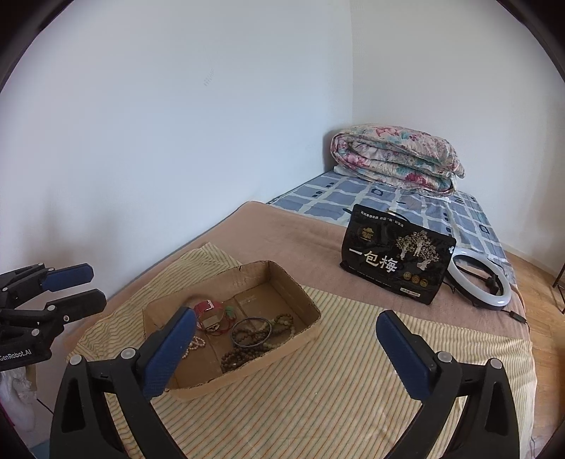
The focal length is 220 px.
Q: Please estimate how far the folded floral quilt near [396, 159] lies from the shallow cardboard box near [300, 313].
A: My estimate is 98.5 cm.
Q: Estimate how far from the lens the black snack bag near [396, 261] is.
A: About 40.7 cm from the camera.
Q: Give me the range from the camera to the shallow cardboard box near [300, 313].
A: About 36.6 cm.
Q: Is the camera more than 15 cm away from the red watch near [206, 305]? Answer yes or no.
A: yes
